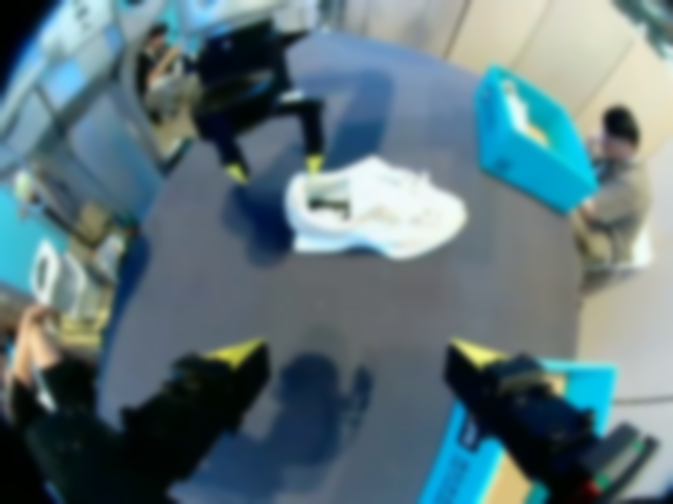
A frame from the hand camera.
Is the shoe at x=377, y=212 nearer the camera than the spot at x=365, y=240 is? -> yes
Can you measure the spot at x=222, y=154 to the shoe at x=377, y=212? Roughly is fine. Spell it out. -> two hundred two millimetres
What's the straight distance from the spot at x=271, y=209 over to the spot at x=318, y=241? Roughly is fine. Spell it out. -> one hundred eleven millimetres
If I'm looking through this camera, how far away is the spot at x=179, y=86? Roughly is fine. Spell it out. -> one thousand five hundred ten millimetres
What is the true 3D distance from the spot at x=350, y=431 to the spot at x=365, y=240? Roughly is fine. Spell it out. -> two hundred eighty-five millimetres
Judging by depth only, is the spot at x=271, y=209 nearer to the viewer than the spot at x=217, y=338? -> no
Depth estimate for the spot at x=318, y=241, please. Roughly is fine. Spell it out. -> three hundred seventy millimetres
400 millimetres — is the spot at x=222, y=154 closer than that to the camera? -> yes
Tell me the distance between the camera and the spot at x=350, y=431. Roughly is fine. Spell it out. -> two hundred ninety-three millimetres
